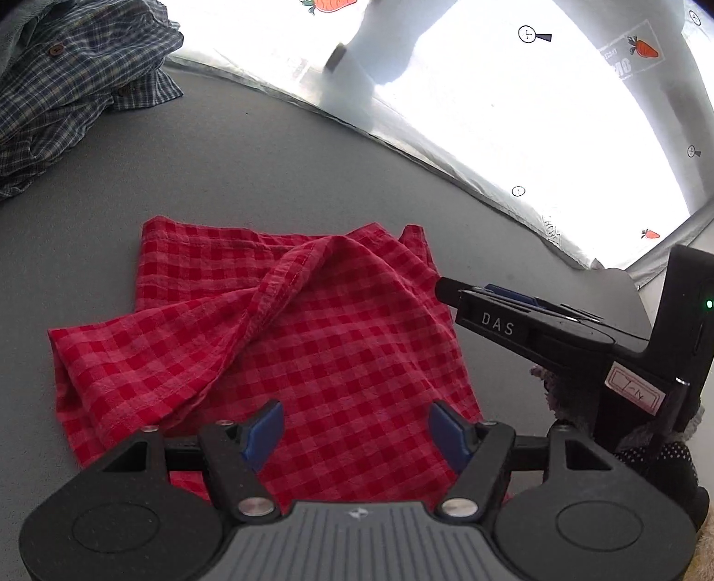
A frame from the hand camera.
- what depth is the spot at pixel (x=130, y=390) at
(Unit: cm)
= 12.4
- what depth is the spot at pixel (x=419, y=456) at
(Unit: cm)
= 18.7
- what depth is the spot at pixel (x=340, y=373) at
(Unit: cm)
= 20.2
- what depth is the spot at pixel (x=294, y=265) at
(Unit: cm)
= 21.0
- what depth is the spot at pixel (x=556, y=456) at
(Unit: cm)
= 6.7
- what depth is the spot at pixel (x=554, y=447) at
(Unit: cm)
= 7.1
